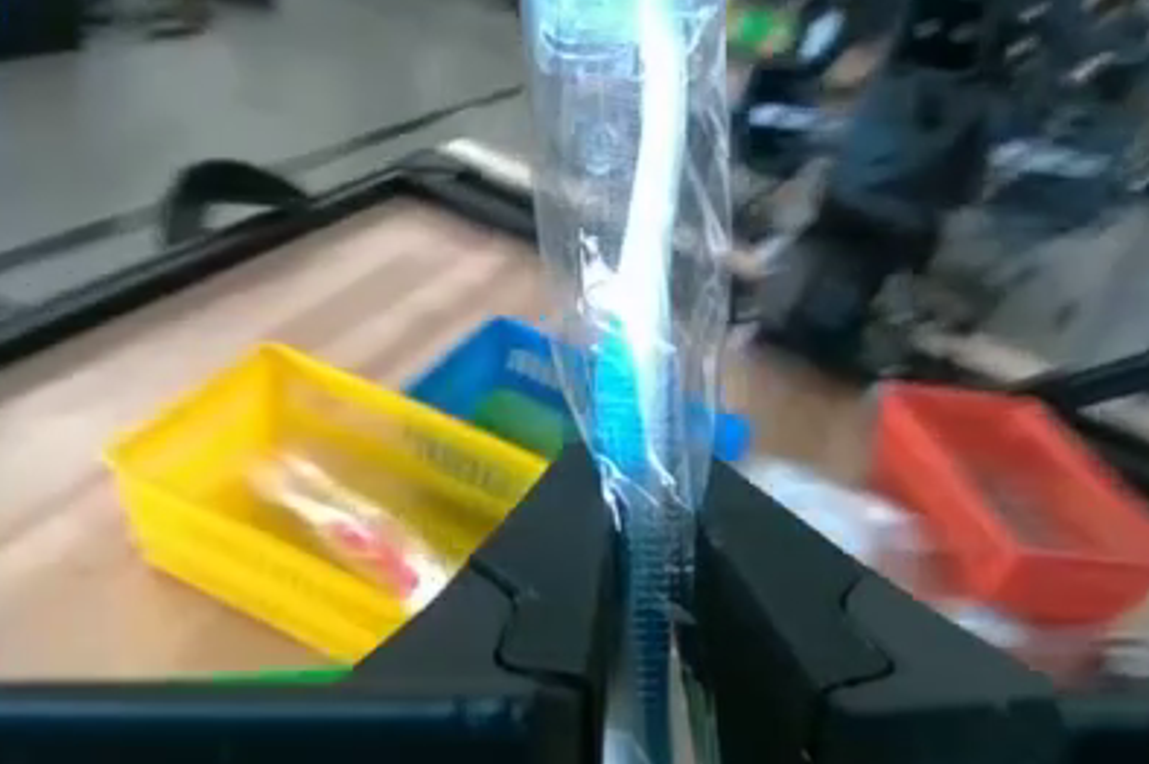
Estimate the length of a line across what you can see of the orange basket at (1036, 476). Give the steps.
Actual size ≈ 17.4 cm
Opposite edges: (886, 385), (1118, 610)
Apparent size = sqrt((1118 - 886)^2 + (610 - 385)^2) = 323 px
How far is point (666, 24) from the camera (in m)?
0.10
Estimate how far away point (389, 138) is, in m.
3.29
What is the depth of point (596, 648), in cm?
6.5
